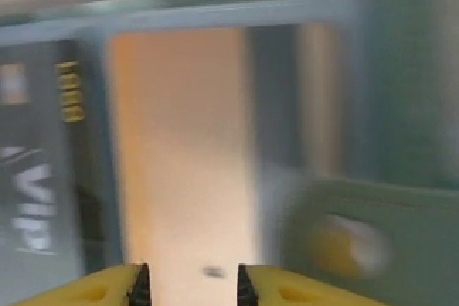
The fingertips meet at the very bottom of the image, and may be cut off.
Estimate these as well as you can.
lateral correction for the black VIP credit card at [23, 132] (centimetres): left by 4.7
